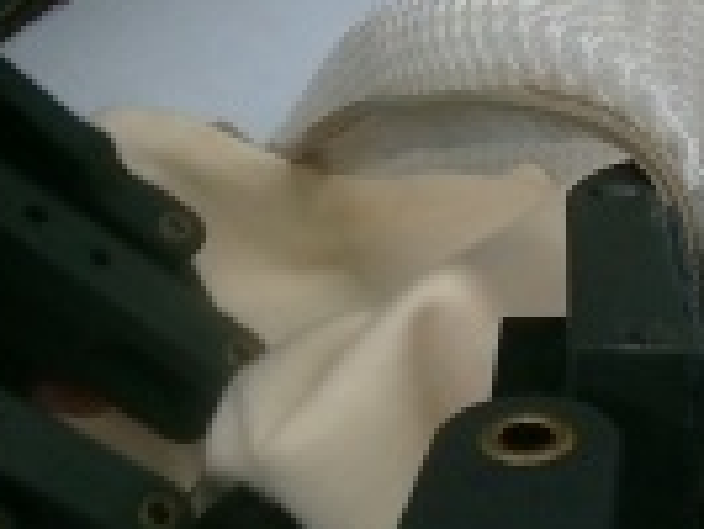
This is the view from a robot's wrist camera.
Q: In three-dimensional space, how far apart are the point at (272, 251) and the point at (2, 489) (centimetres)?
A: 8.8 cm.
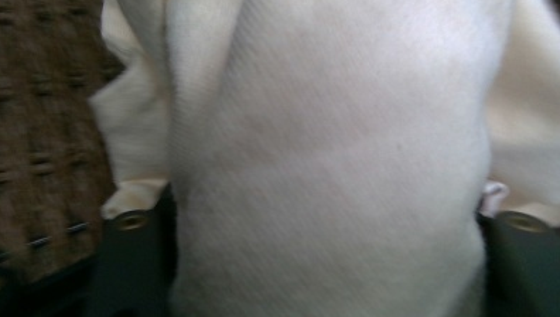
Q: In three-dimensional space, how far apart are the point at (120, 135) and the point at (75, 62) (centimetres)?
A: 3.8 cm.
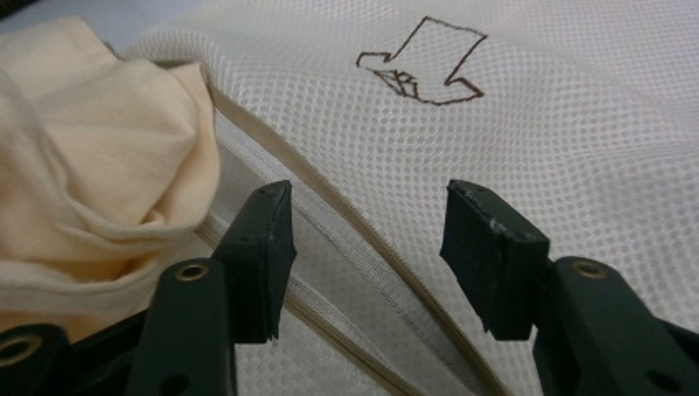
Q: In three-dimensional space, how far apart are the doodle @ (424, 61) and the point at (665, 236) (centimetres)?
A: 11.9 cm.
